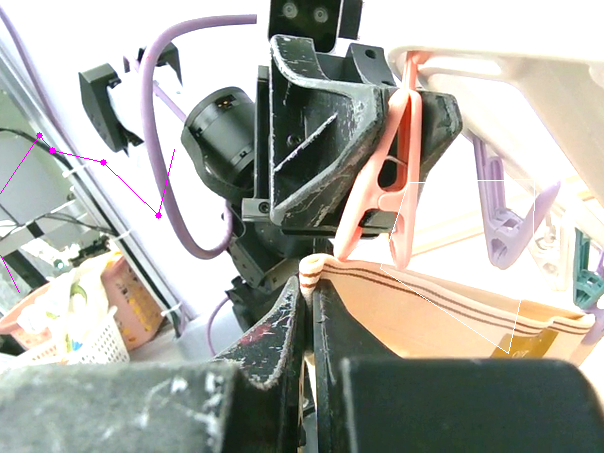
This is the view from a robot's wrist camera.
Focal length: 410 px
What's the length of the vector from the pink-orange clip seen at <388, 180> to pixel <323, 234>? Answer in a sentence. The distance from the pink-orange clip seen at <388, 180> to pixel <323, 234> is 0.062 m.
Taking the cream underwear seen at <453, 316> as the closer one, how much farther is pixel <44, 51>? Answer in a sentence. Pixel <44, 51> is farther from the camera than the cream underwear seen at <453, 316> by 0.524 m.
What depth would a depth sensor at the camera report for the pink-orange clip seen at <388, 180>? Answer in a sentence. Relative to the camera, the pink-orange clip seen at <388, 180> sits at a depth of 0.131 m.
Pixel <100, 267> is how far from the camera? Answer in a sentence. The camera is separated from pixel <100, 267> by 0.786 m.
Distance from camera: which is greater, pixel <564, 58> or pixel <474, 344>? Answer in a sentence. Between pixel <564, 58> and pixel <474, 344>, the greater distance from the camera belongs to pixel <474, 344>.
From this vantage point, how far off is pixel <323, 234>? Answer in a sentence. Pixel <323, 234> has a depth from the camera of 0.188 m.
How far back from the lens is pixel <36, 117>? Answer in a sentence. The distance between the lens and pixel <36, 117> is 0.697 m.
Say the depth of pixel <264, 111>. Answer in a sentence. Measured from the camera, pixel <264, 111> is 0.208 m away.
